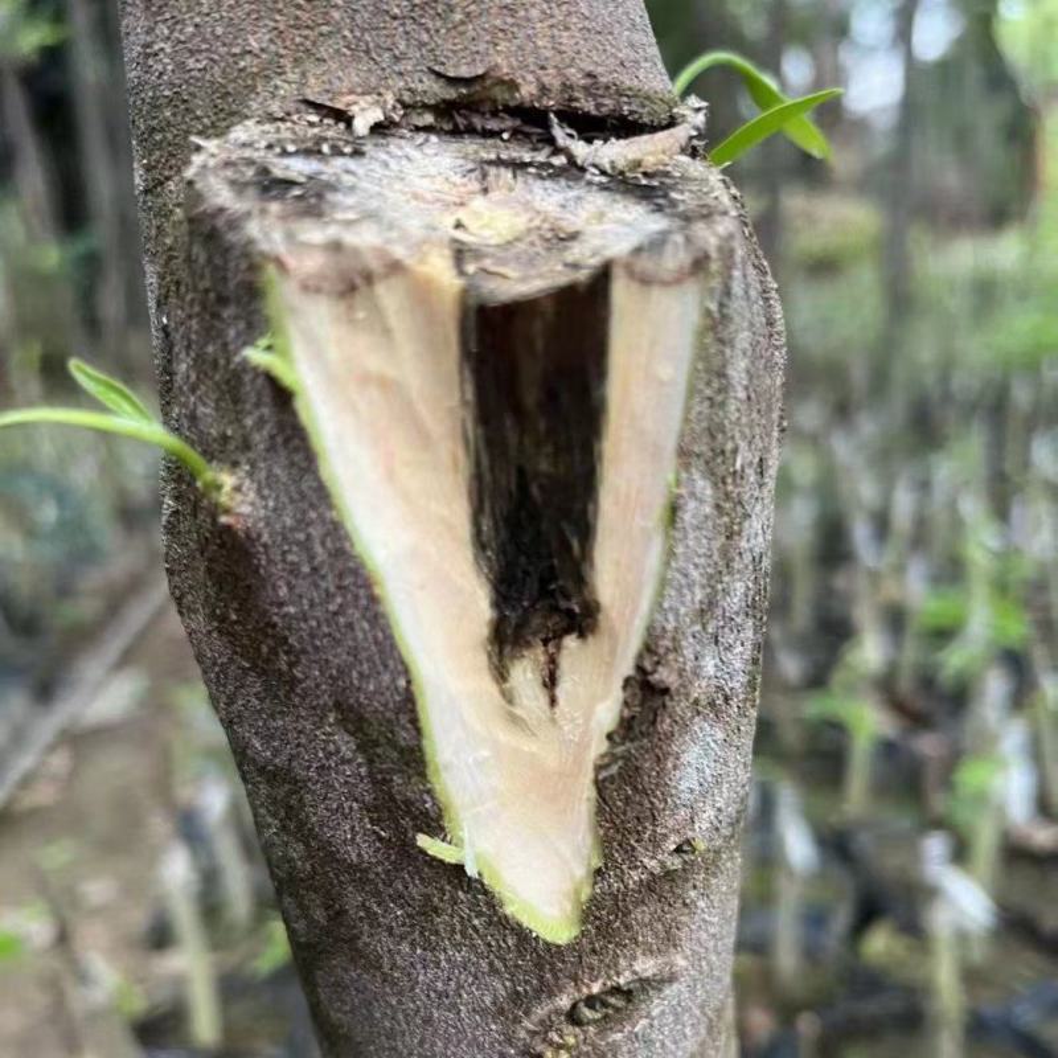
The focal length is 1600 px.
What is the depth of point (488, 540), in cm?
16.4
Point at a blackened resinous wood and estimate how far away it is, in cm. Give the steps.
Position in the image: (538, 460)
Edge pixels: (538, 298), (550, 691)
Size in the image = √((550 - 538)² + (691 - 298)²) = 393 px
Actual size ≈ 3.9 cm
Distance from the camera = focal length · actual size / size in the image = 1600 · 3.9 / 393 = 15.9 cm
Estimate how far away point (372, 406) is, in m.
0.159
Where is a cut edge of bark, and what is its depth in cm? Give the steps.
Position in the image: (423, 312)
Edge pixels: (430, 140), (569, 934)
Size in the image = √((569 - 430)² + (934 - 140)²) = 806 px
Actual size ≈ 8.2 cm
Distance from the camera = focal length · actual size / size in the image = 1600 · 8.2 / 806 = 16.3 cm
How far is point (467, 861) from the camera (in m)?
0.173
